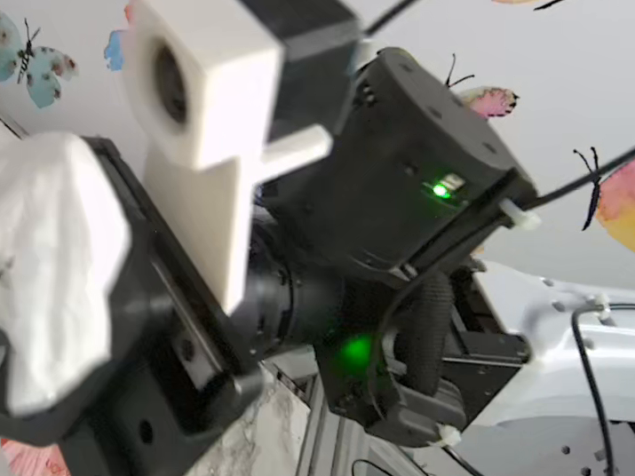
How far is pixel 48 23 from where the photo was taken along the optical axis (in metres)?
0.711

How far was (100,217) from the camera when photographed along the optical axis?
135mm

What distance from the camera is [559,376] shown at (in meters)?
0.292

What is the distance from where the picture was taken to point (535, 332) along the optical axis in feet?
0.941

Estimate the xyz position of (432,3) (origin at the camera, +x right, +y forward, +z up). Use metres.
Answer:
(0.109, 0.656, 0.226)

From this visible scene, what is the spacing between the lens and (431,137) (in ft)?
0.616

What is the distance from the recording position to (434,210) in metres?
0.190

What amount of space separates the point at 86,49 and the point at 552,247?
587mm

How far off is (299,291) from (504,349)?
0.106 metres

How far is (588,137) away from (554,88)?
0.058 m

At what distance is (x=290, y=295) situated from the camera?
0.202 meters

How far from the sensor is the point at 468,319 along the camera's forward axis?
0.275 meters

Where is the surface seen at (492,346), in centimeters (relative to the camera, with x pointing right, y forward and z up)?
(6.4, 27.1, -3.9)

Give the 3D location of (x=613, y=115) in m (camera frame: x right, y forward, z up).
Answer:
(0.272, 0.685, 0.116)

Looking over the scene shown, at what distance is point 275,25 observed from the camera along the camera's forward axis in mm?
114
